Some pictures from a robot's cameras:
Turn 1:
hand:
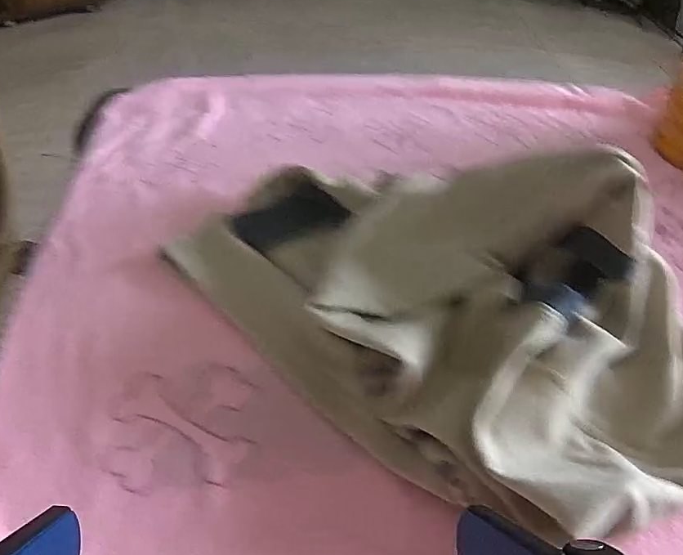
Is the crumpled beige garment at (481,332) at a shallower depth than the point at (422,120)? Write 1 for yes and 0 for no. 1
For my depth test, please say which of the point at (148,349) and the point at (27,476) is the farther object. the point at (148,349)
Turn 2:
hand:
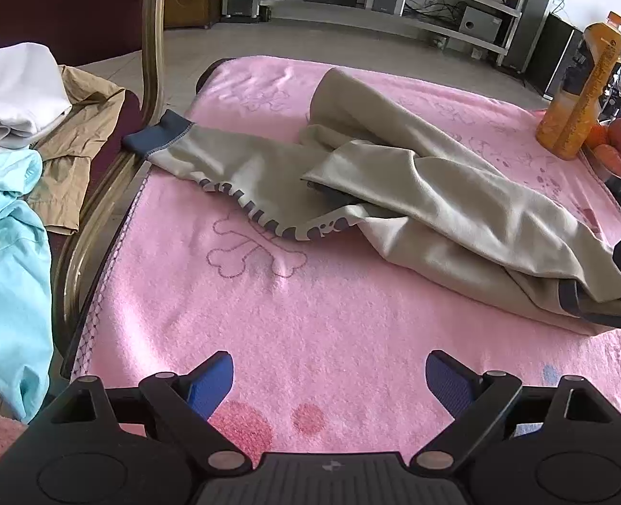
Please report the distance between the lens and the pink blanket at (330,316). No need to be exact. 26 centimetres
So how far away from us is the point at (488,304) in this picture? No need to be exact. 28 centimetres
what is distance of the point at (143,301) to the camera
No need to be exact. 25 centimetres
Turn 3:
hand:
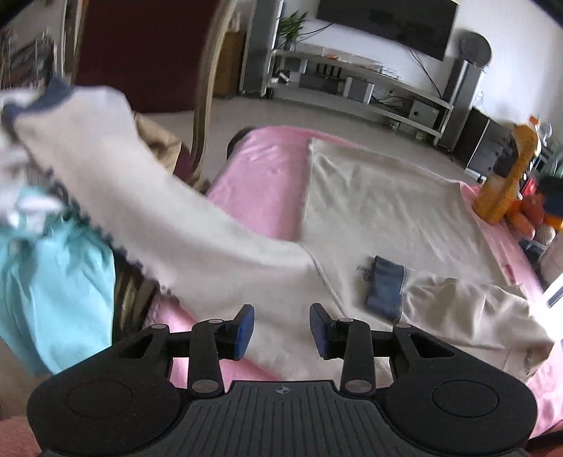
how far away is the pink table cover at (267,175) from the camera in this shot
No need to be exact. 43 centimetres
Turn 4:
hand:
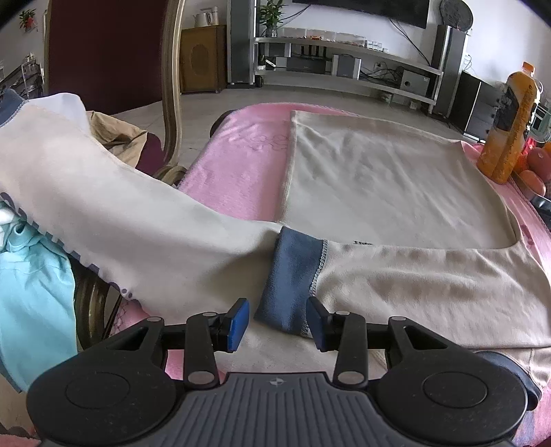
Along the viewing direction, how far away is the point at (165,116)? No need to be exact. 36 centimetres
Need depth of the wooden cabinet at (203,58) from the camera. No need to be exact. 164 centimetres
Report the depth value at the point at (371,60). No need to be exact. 173 centimetres
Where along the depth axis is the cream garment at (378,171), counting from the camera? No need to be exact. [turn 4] 36 centimetres
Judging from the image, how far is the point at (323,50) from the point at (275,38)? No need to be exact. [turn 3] 42 centimetres
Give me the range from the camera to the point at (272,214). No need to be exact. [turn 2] 31 centimetres
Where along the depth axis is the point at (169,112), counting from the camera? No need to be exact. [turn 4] 35 centimetres
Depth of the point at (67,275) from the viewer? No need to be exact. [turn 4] 16 centimetres
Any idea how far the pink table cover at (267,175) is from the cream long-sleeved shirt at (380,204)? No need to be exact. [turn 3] 20 centimetres
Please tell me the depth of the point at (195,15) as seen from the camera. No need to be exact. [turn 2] 172 centimetres
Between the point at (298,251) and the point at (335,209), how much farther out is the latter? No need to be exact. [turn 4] 8 centimetres
